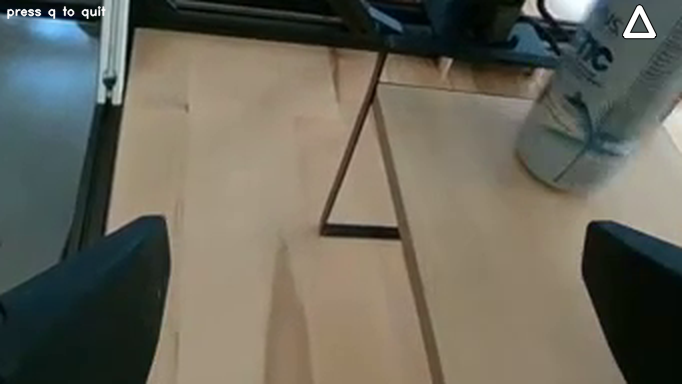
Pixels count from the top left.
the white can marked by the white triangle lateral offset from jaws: 13 centimetres to the right
